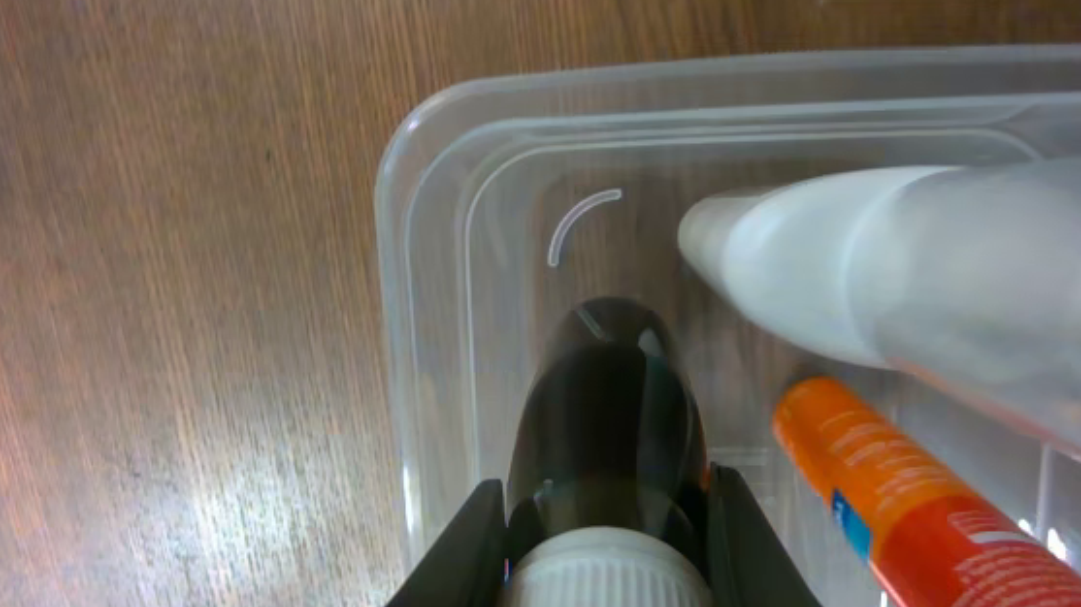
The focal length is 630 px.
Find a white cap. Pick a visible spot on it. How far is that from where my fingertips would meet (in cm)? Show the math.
Where the fingertips would meet: pixel (567, 515), depth ≈ 9.5 cm
White cap: pixel (602, 584), depth ≈ 6.5 cm
Forward = object depth - fingertip depth = 6.5 - 9.5 = -3.0 cm
Right of the fingertips ≈ 0.4 cm
Down from the fingertips ≈ -0.4 cm
Distance = √(forward² + right² + down²) = √((-3.0)² + 0.4² + (-0.4)²) = 3.1 cm
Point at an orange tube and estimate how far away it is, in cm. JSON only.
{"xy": [973, 580], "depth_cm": 10.4}
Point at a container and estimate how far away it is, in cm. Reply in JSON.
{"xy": [546, 169], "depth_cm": 19.7}
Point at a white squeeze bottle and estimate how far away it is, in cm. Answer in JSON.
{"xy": [994, 280], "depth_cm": 6.5}
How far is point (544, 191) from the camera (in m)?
0.198
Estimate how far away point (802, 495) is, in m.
0.207
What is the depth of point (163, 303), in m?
0.214
